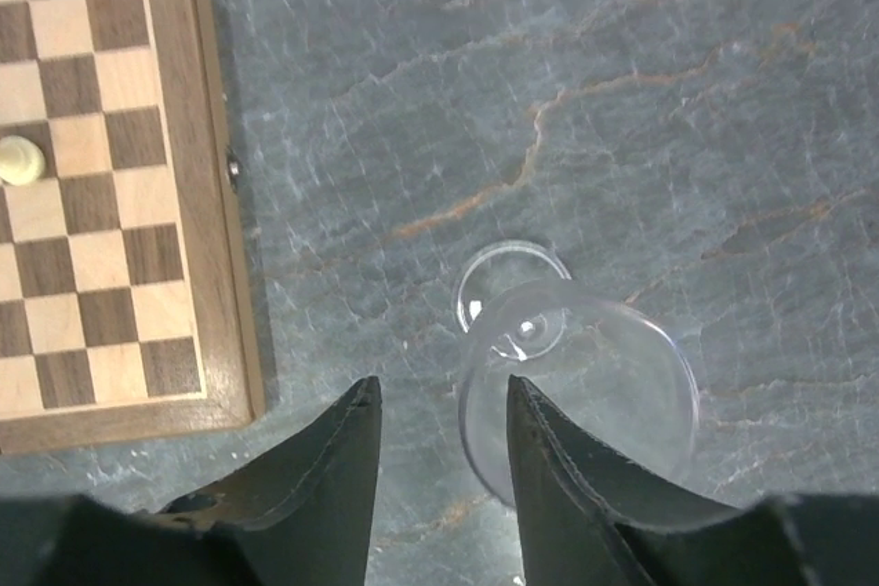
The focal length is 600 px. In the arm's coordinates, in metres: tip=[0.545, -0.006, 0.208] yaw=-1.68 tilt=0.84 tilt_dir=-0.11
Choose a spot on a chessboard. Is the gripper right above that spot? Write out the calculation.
Chessboard: pixel (62, 332)
Where the gripper would land: (449, 334)
Error right in the picture ≈ -0.211 m
Error up in the picture ≈ 0.003 m
Picture right, in the arm's axes = (cos(yaw), sin(yaw)) = (cos(-1.68), sin(-1.68)) = (-0.109, -0.994)
Picture up, in the arm's axes = (-sin(yaw), cos(yaw)) = (0.994, -0.109)
Move = error right * picture right + error up * picture up = -0.211 * (-0.109, -0.994) + 0.003 * (0.994, -0.109) = (0.026, 0.209) m
Goal = tip + move = (0.545, -0.006) + (0.026, 0.209) = (0.571, 0.203) m
Distance to move = sqrt(0.026^2 + 0.209^2) = 0.211 m
Lined up (within 0.02 m)? 0.211 >= 0.02, so no
